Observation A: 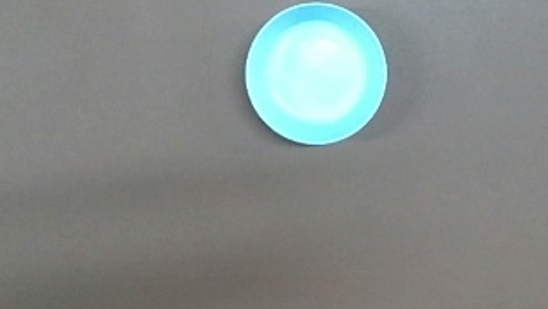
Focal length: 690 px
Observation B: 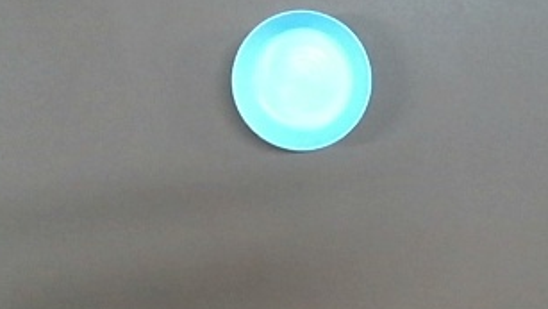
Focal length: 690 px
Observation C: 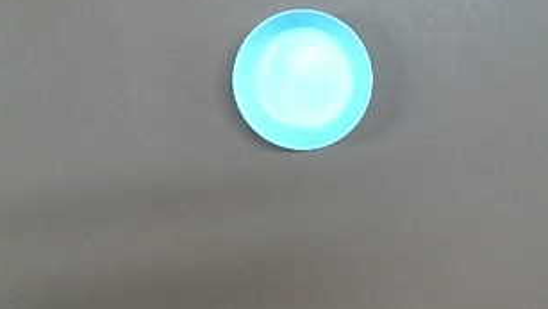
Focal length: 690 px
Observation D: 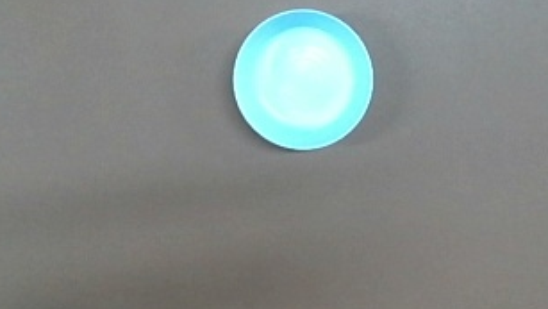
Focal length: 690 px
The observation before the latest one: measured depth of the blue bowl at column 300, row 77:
0.62 metres
